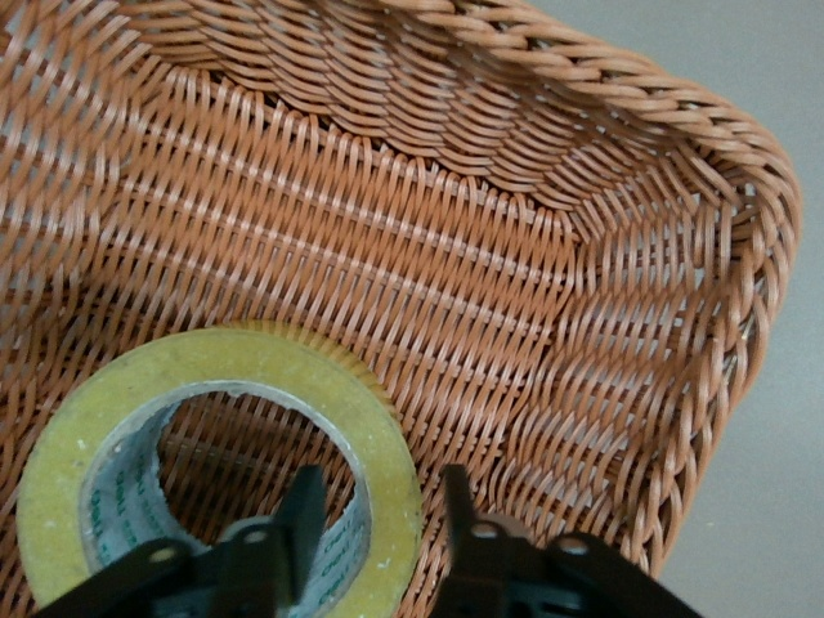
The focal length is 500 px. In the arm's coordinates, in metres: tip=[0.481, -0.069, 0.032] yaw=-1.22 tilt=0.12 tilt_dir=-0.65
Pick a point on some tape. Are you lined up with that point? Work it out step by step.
Tape: at (90, 502)
Going straight down, the gripper lands at: (382, 492)
Error right in the picture ~ -0.084 m
Error up in the picture ~ 0.007 m
Picture right, in the arm's axes = (cos(yaw), sin(yaw)) = (cos(-1.22), sin(-1.22)) = (0.344, -0.939)
Picture up, in the arm's axes = (-sin(yaw), cos(yaw)) = (0.939, 0.344)
Move = error right * picture right + error up * picture up = -0.084 * (0.344, -0.939) + 0.007 * (0.939, 0.344) = (-0.022, 0.081) m
Target = tip + move = (0.481, -0.069) + (-0.022, 0.081) = (0.459, 0.012) m
Distance to move = sqrt((-0.022)**2 + 0.081**2) = 0.084 m
Lined up (within 0.02 m)? 0.084 >= 0.02, so no
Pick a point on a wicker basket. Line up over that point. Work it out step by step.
Wicker basket: at (533, 224)
Going straight down, the gripper lands at: (382, 492)
Error right in the picture ~ 0.061 m
Error up in the picture ~ 0.092 m
Picture right, in the arm's axes = (cos(yaw), sin(yaw)) = (cos(-1.22), sin(-1.22)) = (0.344, -0.939)
Picture up, in the arm's axes = (-sin(yaw), cos(yaw)) = (0.939, 0.344)
Move = error right * picture right + error up * picture up = 0.061 * (0.344, -0.939) + 0.092 * (0.939, 0.344) = (0.107, -0.026) m
Target = tip + move = (0.481, -0.069) + (0.107, -0.026) = (0.588, -0.095) m
Distance to move = sqrt(0.107**2 + (-0.026)**2) = 0.110 m
Lined up before the move (within 0.02 m)? 0.110 >= 0.02, so no
